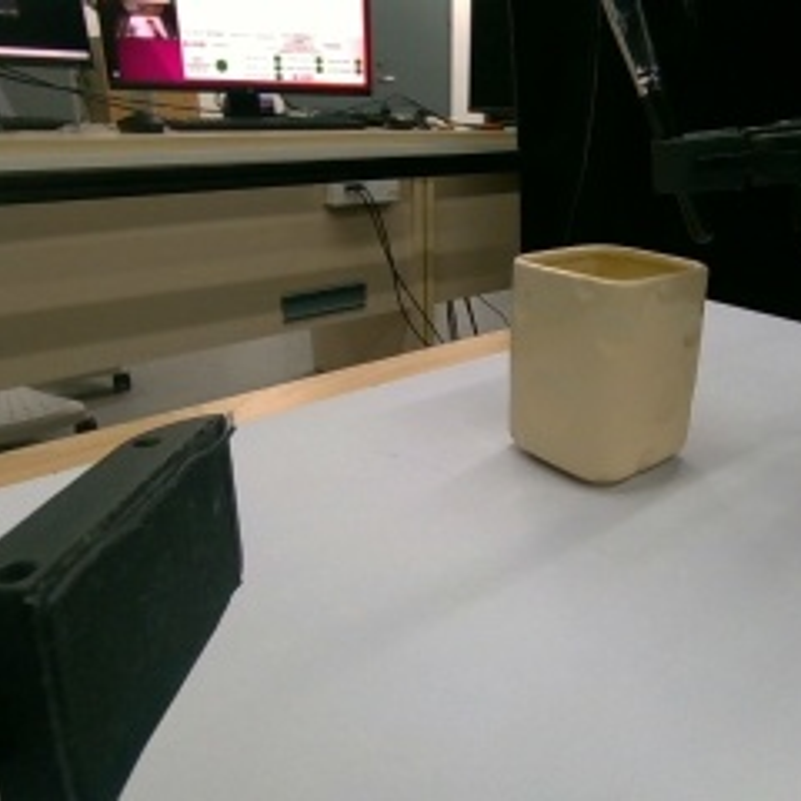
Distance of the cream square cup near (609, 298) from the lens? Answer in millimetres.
335 mm
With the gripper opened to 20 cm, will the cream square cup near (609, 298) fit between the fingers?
yes
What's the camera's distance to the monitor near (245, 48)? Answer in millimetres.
1646 mm
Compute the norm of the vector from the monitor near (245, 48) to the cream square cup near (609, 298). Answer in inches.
64.3 in
